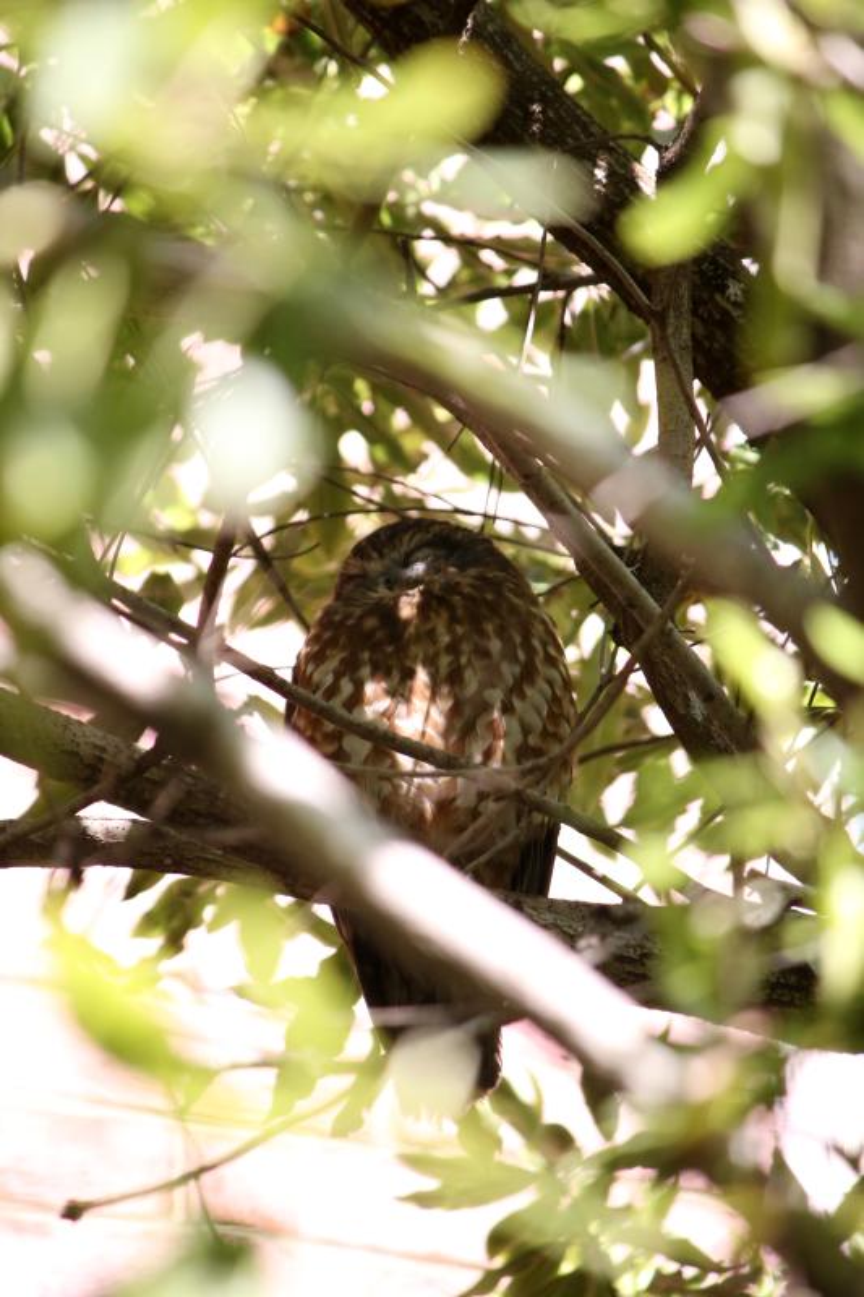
A grasp on the thin twig at 203,1168 requires a jaw opening of about 5 millimeters.
The object referred to as the green leaf at 119,1007 is roughly 66 millimeters long.
To fit around the green leaf at 119,1007, the fingers should spread 30 millimeters.
